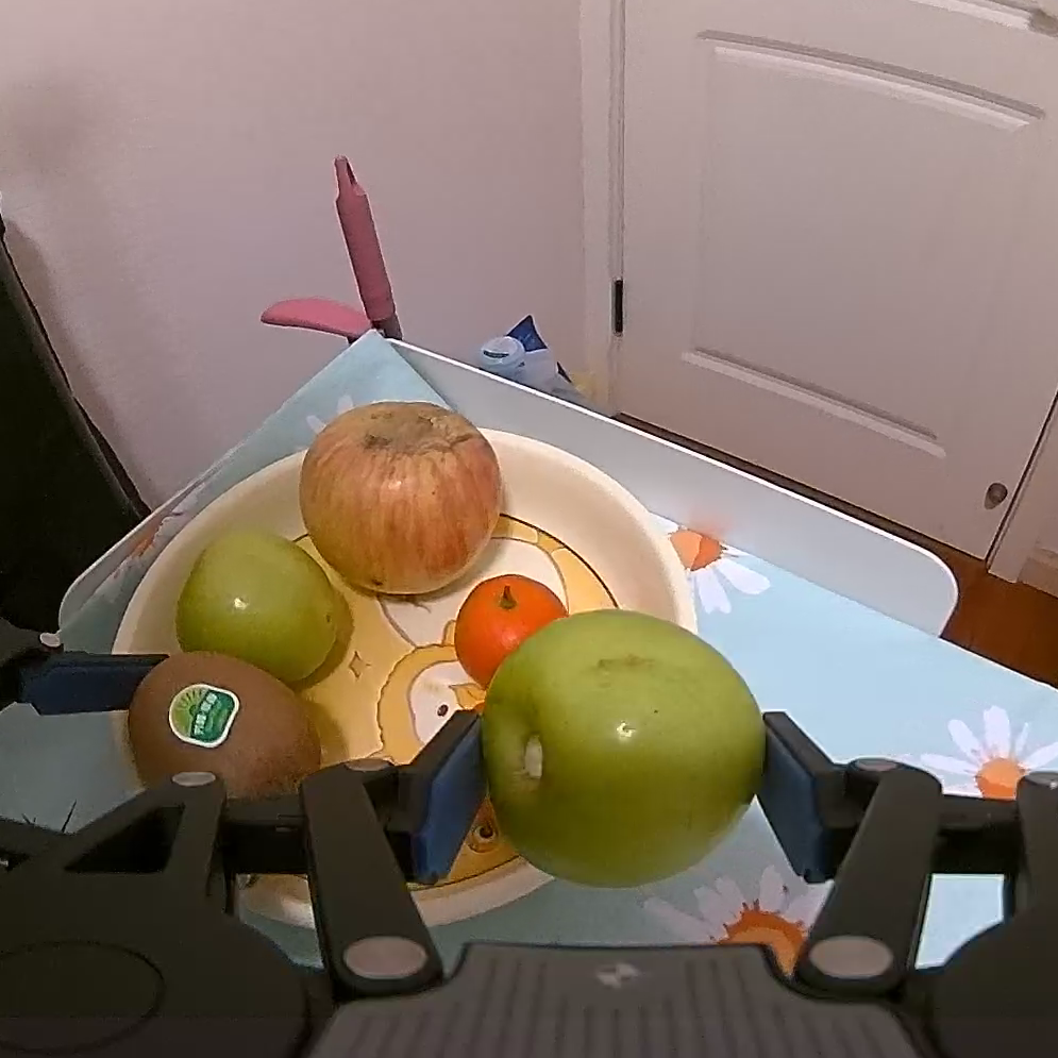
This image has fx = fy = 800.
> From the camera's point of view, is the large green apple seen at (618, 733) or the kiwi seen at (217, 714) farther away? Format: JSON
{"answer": "kiwi"}
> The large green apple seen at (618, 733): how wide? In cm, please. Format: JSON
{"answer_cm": 4.6}
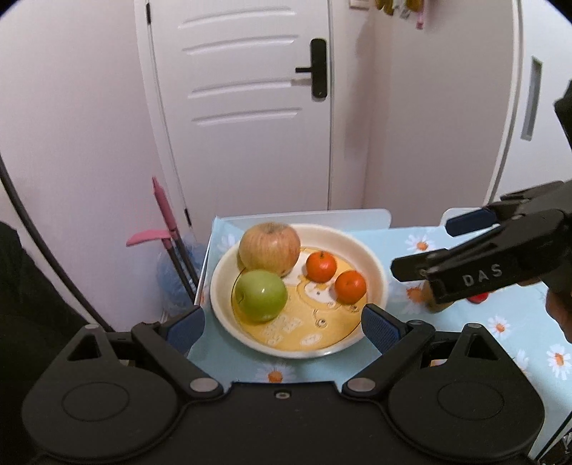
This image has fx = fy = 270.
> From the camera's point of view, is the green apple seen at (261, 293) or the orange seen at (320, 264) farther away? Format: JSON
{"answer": "orange"}
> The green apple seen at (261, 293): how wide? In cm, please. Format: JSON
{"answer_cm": 5.3}
